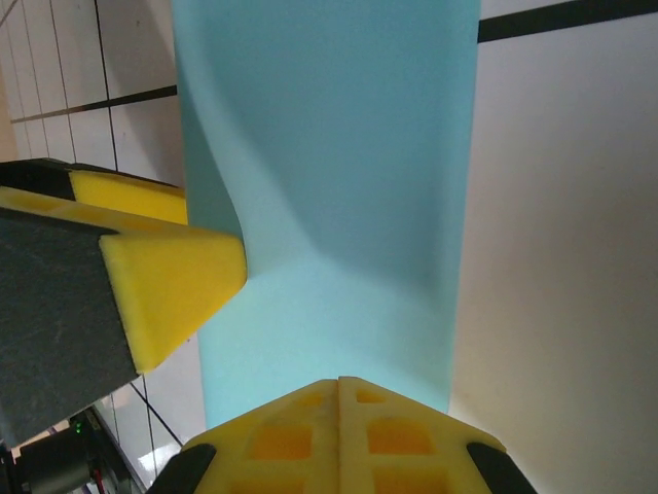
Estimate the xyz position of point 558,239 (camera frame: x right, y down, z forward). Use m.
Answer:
(0.041, -0.002, 0.072)

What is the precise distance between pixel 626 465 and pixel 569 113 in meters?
0.062

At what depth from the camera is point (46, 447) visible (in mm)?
404

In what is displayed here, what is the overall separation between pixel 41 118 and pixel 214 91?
1.143 feet

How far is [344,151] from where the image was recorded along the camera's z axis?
0.103 meters

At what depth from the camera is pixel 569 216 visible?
0.070m

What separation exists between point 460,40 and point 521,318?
5.5 centimetres

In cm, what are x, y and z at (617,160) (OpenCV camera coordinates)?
(4.6, -1.4, 6.4)

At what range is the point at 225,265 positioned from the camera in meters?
0.113

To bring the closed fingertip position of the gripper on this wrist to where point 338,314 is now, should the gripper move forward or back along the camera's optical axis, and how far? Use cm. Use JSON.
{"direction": "forward", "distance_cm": 2.2}

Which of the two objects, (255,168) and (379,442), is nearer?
(379,442)

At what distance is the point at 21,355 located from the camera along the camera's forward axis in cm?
8.6

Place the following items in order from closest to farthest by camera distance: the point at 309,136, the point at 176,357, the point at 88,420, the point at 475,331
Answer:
1. the point at 475,331
2. the point at 309,136
3. the point at 176,357
4. the point at 88,420

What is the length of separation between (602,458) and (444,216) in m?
0.053

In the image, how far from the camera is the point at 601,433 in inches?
2.85

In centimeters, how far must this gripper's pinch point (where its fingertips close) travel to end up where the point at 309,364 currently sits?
3.4

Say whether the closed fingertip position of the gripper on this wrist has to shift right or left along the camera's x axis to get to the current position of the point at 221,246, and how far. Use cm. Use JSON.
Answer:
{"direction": "left", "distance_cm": 3.1}

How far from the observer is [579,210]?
69 mm

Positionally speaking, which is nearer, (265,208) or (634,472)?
(634,472)

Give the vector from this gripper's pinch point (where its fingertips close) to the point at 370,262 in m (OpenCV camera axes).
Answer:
(0.009, -0.031, 0.011)

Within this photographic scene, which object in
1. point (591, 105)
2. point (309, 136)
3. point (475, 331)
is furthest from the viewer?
point (309, 136)

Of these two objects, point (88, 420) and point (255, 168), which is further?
point (88, 420)

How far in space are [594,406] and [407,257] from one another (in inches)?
1.81

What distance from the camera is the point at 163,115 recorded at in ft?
0.594

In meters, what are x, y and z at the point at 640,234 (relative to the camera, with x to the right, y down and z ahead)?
(0.049, -0.003, 0.063)

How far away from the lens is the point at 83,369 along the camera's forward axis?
3.58 inches
